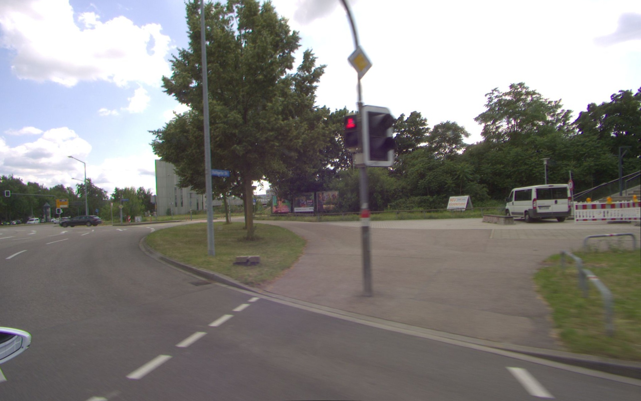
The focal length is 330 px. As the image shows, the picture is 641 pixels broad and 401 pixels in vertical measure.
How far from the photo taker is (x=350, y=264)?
340 inches

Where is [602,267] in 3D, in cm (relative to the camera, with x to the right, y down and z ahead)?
(605, 127, 706)

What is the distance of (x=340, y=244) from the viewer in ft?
43.2

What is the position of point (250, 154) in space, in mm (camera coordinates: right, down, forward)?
(-2874, -2034, 13340)

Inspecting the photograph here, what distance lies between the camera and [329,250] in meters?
11.7

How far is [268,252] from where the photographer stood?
11.9m

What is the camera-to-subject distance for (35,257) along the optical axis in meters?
11.7

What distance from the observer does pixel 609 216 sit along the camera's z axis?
54.9 ft

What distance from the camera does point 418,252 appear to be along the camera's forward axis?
10.2 metres

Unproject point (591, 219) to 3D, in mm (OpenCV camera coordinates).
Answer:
(13932, 645, 16851)

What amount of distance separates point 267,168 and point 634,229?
1683 cm

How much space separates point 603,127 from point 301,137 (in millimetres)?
39262

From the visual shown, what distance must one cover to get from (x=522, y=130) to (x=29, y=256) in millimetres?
47360

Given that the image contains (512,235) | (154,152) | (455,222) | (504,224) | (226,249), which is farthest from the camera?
(455,222)

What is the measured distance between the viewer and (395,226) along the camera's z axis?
22.1 m

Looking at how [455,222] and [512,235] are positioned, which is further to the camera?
[455,222]

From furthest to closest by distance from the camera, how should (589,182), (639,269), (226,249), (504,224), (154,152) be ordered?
(589,182), (504,224), (154,152), (226,249), (639,269)

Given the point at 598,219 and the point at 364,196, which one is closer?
the point at 598,219

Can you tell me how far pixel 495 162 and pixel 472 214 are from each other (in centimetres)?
1665

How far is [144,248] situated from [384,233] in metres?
11.3

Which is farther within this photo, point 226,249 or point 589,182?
point 589,182

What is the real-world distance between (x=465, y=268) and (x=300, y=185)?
40.1 meters

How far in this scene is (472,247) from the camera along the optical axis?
1066 cm
